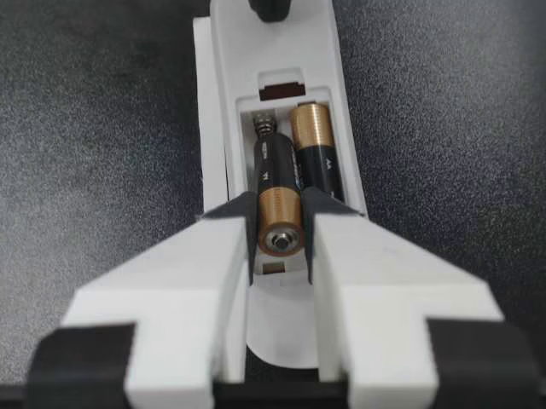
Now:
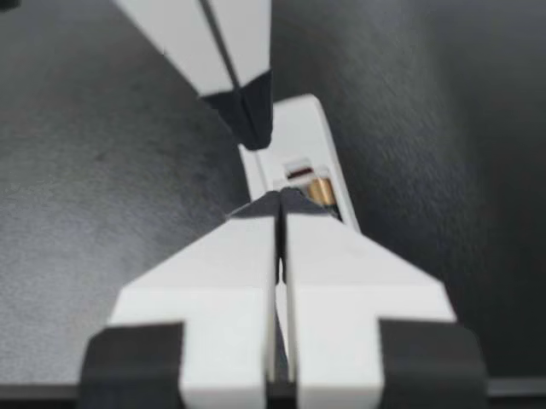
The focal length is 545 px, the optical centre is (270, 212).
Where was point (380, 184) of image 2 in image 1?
[401, 132]
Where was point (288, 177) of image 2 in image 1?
[262, 93]
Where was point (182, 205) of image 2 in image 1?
[89, 119]
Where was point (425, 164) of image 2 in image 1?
[474, 112]
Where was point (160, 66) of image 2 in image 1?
out of view
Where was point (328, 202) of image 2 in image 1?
[323, 141]
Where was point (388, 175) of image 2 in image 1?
[416, 120]
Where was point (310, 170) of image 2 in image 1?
[300, 88]
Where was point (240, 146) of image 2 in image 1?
[194, 42]
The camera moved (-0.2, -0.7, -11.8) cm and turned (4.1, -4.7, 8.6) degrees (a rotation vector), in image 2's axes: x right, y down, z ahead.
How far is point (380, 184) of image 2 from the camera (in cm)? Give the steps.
Same point in image 1: (401, 132)
Lens distortion: small
Without the rotation = (401, 132) rotated by (-4.1, 4.7, -8.6) degrees = (437, 148)
Disparity in x = 437 - 380 = 57 px
Pixels from centre = 437 - 270 = 167 px
Depth = (focal length * move right - pixels from centre * move ahead) / disparity = (545 * (-0.2) - 167 * (-11.8)) / 57 = (-109 - (-1970.6)) / 57 = 1861.6 / 57 = 32.7 cm
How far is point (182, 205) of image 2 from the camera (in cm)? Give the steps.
Same point in image 1: (89, 119)
Lens distortion: small
Without the rotation = (89, 119) rotated by (-4.1, 4.7, -8.6) degrees = (130, 184)
Disparity in x = 130 - 182 = -52 px
Pixels from centre = 130 - 270 = -140 px
Depth = (focal length * move right - pixels from centre * move ahead) / disparity = (545 * (-0.2) - (-140) * (-11.8)) / (-52) = (-109 - 1652) / (-52) = -1761 / (-52) = 33.9 cm
